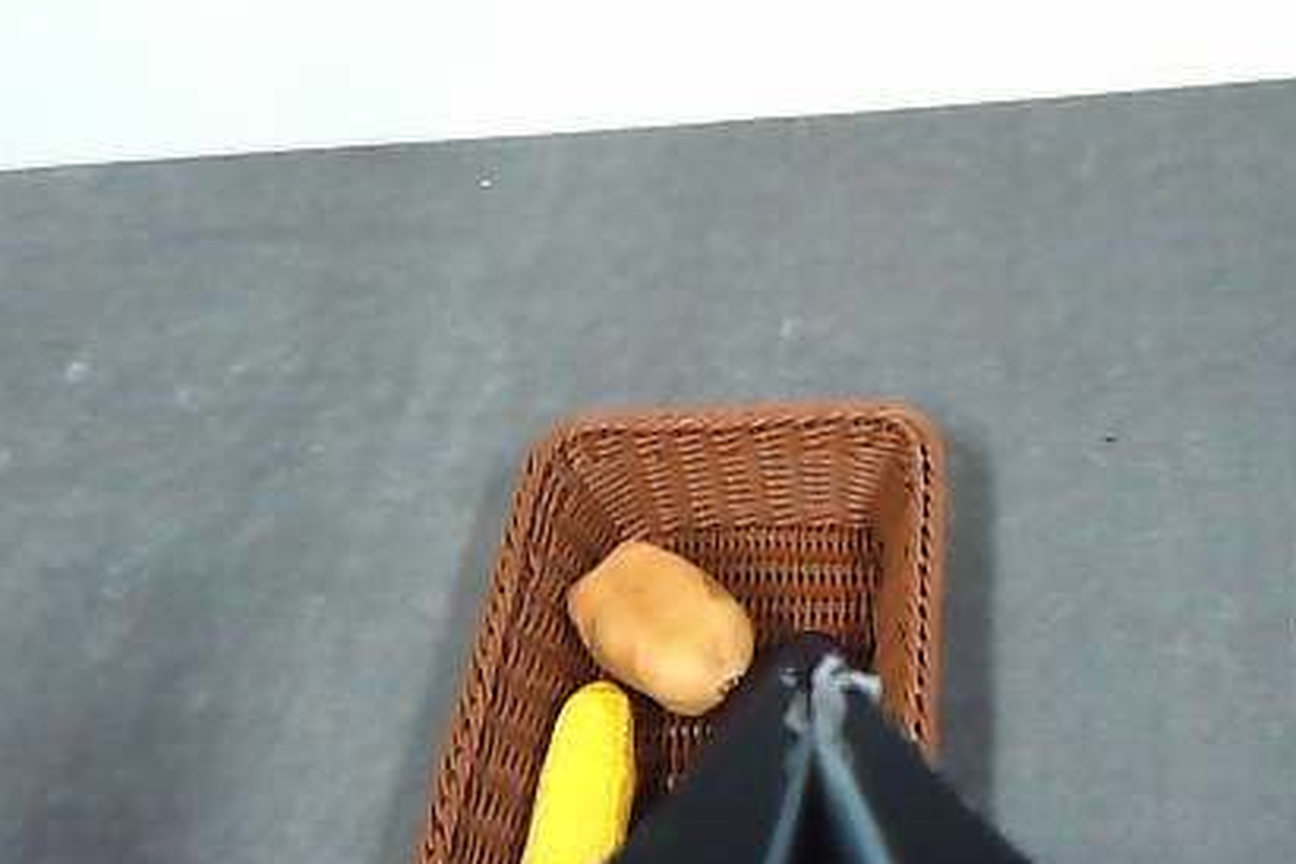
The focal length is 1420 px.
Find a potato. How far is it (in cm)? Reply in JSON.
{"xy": [666, 632], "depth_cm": 57.3}
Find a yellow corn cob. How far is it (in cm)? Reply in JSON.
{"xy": [591, 758], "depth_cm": 56.2}
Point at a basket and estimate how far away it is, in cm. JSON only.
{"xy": [808, 506], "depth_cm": 67.0}
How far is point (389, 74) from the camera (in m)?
0.900
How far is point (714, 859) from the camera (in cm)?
9.2
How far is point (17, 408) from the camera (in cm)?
80.6
